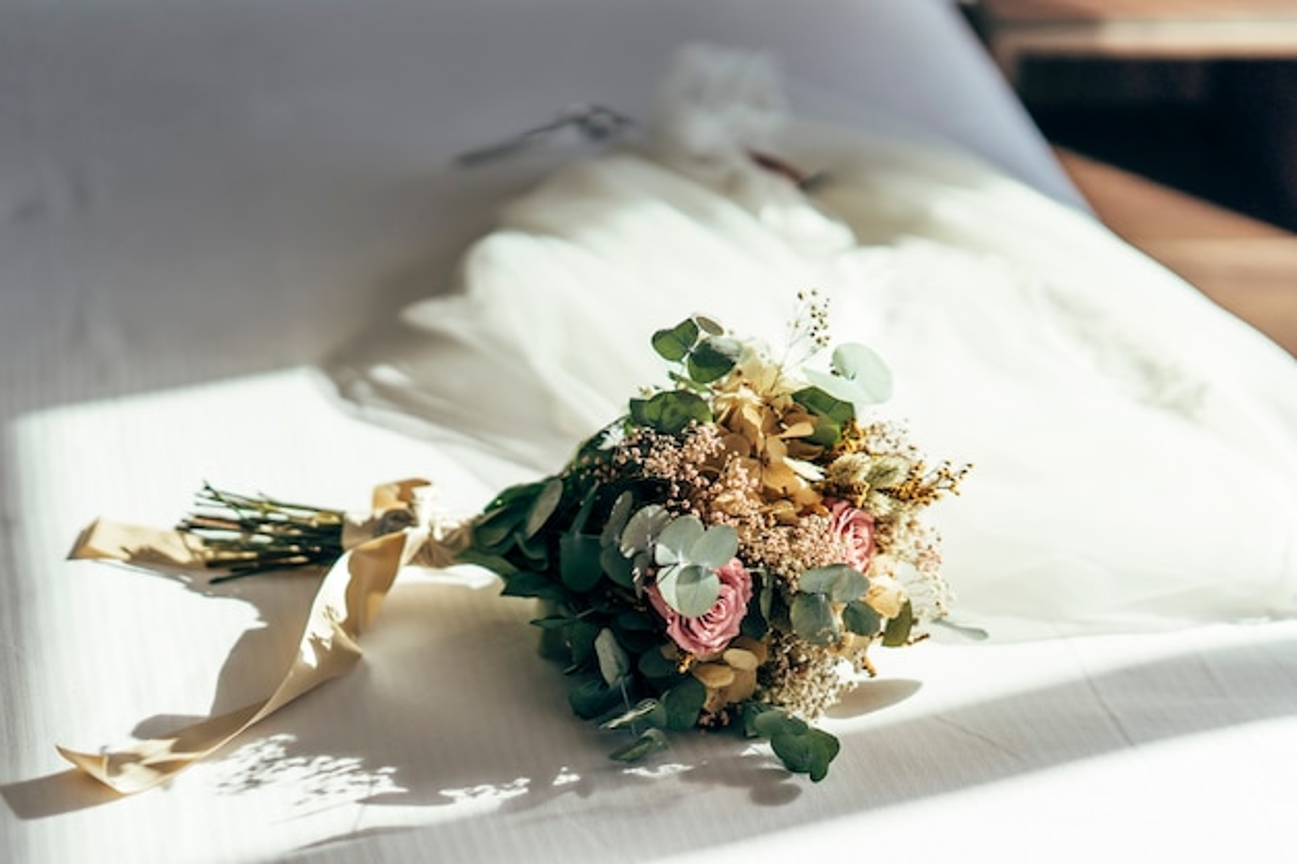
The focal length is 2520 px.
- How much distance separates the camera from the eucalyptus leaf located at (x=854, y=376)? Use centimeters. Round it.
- Close to 125 cm.
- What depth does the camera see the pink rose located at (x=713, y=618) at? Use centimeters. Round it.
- Around 119 cm.
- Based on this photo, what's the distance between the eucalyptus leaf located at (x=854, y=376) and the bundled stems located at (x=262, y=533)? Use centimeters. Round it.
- Approximately 34 cm.
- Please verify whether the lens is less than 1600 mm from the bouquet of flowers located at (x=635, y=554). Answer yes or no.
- Yes.
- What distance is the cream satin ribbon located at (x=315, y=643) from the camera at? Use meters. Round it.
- Around 1.26 m.
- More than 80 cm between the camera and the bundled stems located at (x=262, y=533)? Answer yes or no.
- Yes.
